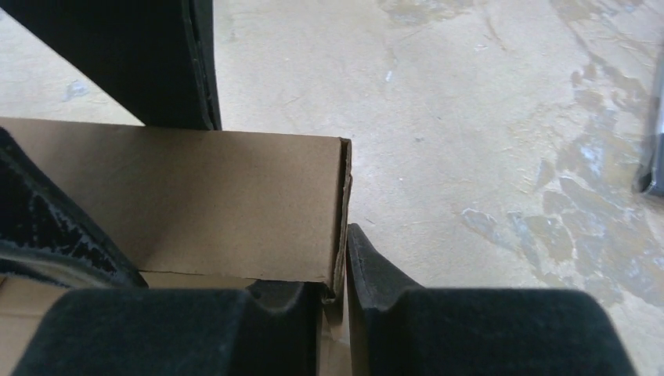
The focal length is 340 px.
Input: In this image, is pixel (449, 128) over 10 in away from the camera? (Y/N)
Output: N
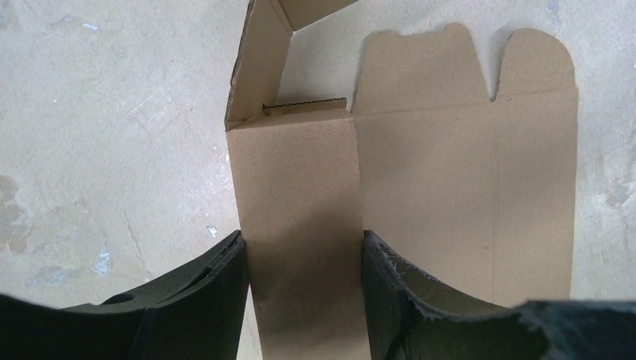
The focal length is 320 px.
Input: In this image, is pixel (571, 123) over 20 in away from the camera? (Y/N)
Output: N
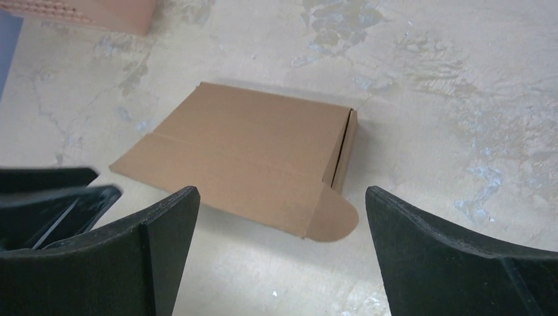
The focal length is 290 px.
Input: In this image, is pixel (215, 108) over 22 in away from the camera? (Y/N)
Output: N
